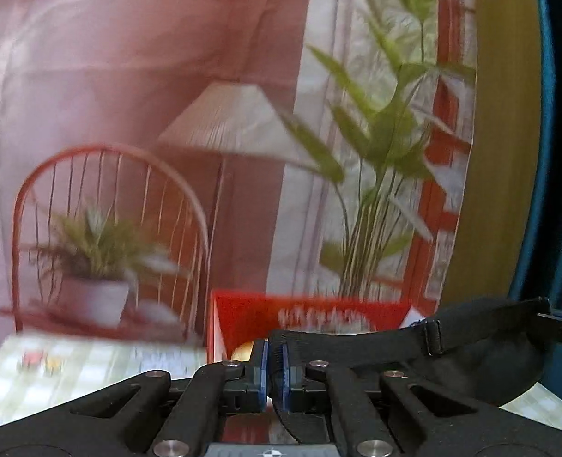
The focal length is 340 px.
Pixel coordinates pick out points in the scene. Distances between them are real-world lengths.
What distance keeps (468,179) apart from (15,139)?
0.88 meters

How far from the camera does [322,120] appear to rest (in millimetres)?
567

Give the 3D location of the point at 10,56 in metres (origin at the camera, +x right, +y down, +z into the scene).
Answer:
(-0.510, -0.349, 0.447)

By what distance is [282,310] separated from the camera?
1.428ft

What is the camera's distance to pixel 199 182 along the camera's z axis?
556 millimetres

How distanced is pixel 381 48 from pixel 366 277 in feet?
1.43

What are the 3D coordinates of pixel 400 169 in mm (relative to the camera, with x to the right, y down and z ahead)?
(217, -111, 602)

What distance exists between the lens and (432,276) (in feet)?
2.14

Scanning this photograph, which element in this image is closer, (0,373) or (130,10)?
(0,373)

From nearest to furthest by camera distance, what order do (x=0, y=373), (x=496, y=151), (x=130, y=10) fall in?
1. (x=0, y=373)
2. (x=130, y=10)
3. (x=496, y=151)

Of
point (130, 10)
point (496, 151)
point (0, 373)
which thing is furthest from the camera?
point (496, 151)

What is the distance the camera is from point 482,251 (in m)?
0.67

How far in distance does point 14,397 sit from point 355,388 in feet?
1.36

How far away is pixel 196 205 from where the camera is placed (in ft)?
1.84

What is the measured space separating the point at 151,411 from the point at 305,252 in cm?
54.0

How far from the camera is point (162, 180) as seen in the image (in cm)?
54.5

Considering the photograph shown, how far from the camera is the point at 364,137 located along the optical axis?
0.58 m

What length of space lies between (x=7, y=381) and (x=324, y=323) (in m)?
0.43

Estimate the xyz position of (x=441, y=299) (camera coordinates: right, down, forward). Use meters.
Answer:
(0.342, 0.144, 0.665)

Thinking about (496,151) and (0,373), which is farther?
(496,151)

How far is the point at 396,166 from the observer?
600mm

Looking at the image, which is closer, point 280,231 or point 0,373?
point 0,373

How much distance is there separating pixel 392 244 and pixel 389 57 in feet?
1.17
